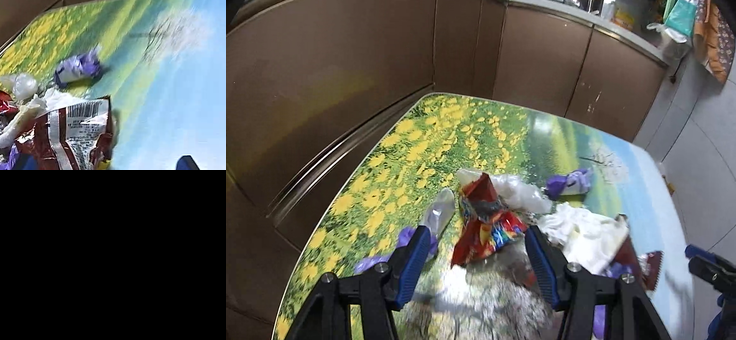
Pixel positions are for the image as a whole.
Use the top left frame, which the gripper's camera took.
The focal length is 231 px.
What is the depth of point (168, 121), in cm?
21.0
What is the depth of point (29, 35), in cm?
50.6
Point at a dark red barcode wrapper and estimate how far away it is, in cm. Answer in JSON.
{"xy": [77, 141], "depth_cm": 20.7}
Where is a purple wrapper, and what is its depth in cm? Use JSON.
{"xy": [79, 68], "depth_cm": 27.7}
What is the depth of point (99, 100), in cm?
22.2
